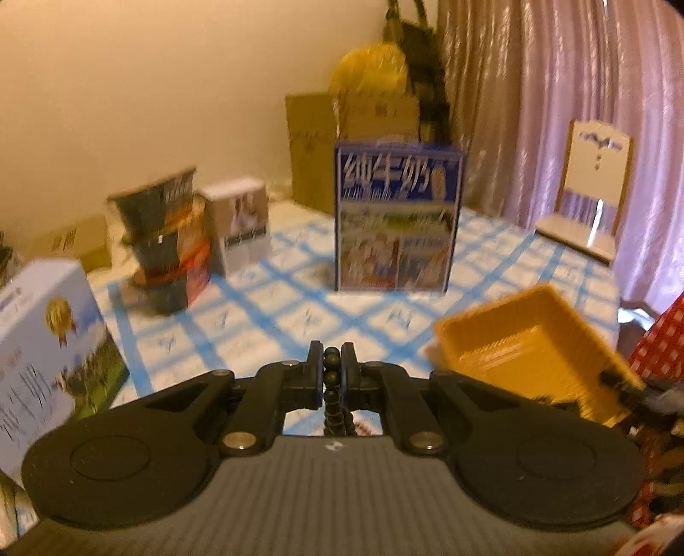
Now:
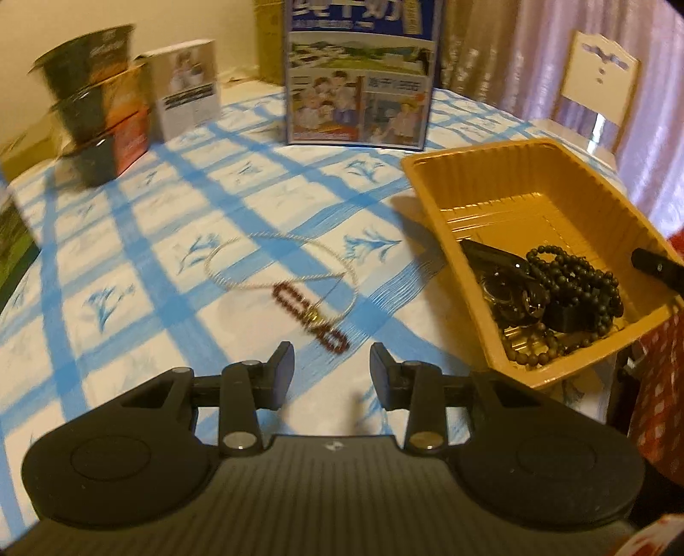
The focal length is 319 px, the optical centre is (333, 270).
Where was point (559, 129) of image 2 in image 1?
[562, 223]
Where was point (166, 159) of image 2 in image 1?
[232, 297]
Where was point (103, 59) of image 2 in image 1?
[174, 203]
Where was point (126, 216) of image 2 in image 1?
[213, 357]
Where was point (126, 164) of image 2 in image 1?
[194, 296]
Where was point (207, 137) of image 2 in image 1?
[263, 275]
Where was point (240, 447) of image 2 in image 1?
on the gripper
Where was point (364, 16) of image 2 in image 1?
[400, 188]
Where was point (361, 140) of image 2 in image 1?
[396, 287]
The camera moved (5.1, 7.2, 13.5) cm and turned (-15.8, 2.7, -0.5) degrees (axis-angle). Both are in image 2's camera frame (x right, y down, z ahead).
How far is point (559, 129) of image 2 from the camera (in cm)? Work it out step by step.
In image 1: (562, 223)
Lens distortion: too large to triangulate
Depth ≈ 103.1 cm
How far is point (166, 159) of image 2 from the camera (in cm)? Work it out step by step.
In image 1: (232, 297)
Lens distortion: too large to triangulate
Depth ≈ 45.8 cm
